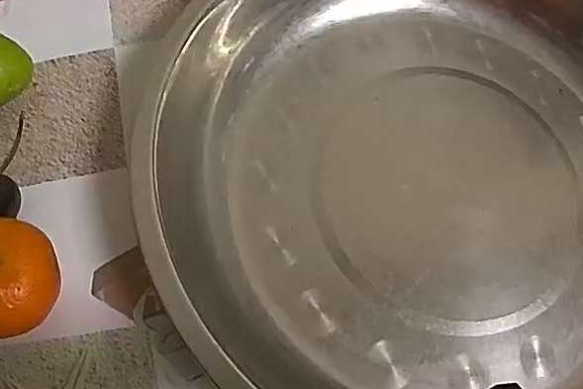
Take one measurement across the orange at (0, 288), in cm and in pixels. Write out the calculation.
Real size ≈ 3.8 cm
Opposite edges: (0, 218), (0, 337)
Size in pixels = 337 - 218 = 119 px
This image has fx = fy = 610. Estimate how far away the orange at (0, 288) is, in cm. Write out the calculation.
Distance from the camera = focal length · real size / size in pixels = 610 · 3.8 / 119 = 19.5 cm
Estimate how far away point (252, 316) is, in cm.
19.8
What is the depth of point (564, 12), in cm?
23.1
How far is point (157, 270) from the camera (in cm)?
17.8
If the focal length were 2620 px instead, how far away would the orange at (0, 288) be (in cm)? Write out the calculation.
Distance from the camera = focal length · real size / size in pixels = 2620 · 3.8 / 119 = 83.7 cm
